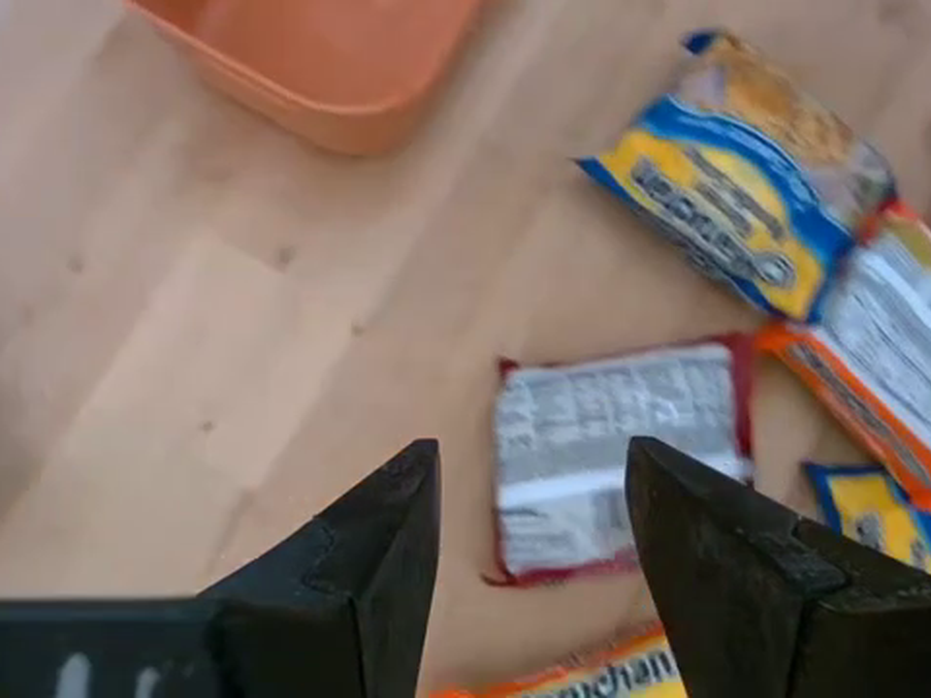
Ignoring sideways offset, the orange bin at (334, 64) is ahead of the fingertips along the approach axis by 256mm.
My fingers reach the packet at (753, 177) once I move 123mm right, 33mm up and 222mm forward.
In my own camera frame, to point at the orange bin at (334, 64) I have to go up.
